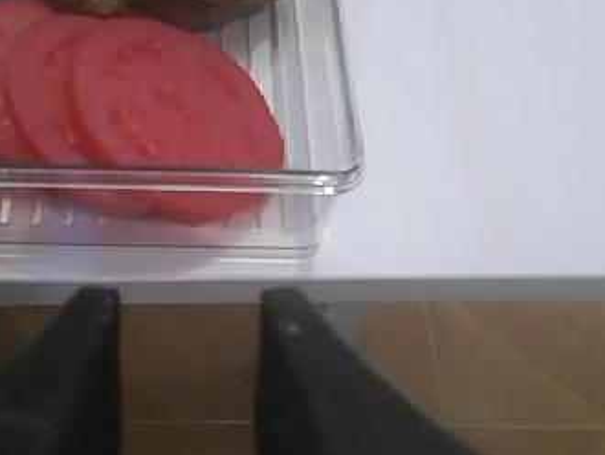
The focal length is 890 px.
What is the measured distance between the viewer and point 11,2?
11.77 inches

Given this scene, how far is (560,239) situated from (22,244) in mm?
190

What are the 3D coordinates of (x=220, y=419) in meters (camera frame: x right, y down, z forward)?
(-0.098, 0.227, 1.075)

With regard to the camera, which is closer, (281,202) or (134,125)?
(134,125)

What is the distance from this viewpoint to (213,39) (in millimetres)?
356

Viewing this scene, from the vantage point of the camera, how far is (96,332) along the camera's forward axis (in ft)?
0.330

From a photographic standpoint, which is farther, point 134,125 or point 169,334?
point 169,334

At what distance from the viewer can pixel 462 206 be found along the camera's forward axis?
33.7 cm

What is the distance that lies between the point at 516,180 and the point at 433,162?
0.031 m

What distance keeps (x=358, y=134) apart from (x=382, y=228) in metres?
0.045

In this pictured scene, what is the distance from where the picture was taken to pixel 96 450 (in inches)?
3.76

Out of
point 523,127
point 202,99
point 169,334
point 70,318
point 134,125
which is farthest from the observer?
point 169,334

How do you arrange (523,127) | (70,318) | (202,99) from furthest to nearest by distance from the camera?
(523,127) → (202,99) → (70,318)

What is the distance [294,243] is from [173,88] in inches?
2.72

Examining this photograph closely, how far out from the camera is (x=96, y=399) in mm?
94

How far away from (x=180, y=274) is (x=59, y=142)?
62mm

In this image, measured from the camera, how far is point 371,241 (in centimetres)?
32.3

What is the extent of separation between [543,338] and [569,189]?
2.967 ft

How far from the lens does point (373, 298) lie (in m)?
0.327

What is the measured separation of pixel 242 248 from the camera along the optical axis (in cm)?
30.9

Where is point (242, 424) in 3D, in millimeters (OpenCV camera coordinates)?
(-71, 233, 1076)

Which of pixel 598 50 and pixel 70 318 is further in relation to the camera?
pixel 598 50

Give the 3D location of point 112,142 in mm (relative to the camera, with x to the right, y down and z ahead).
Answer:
(-60, -27, 277)
